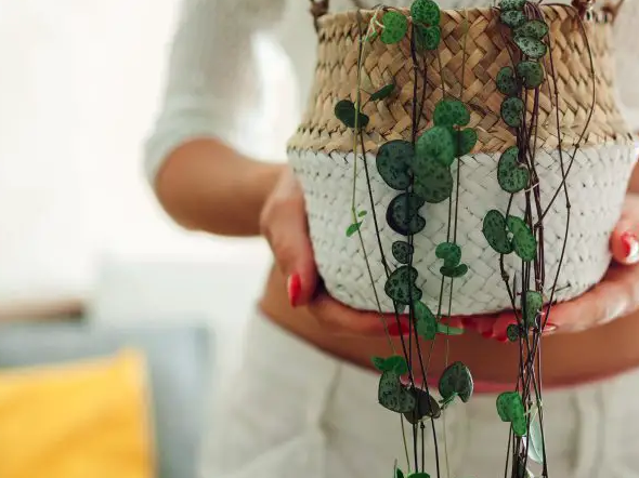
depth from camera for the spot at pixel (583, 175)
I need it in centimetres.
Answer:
74.9
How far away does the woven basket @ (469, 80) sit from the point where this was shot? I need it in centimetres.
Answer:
71.0
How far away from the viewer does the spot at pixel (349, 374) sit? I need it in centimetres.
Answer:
99.2
